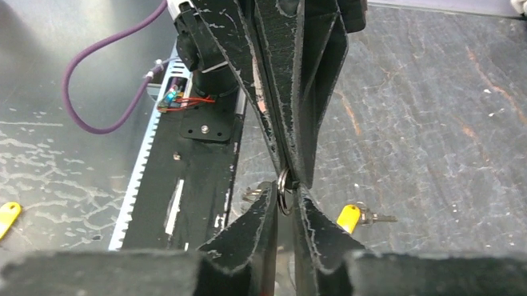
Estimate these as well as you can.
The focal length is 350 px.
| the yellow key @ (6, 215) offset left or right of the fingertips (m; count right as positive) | -0.329 |
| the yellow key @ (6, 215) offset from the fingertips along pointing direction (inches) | 4.5 |
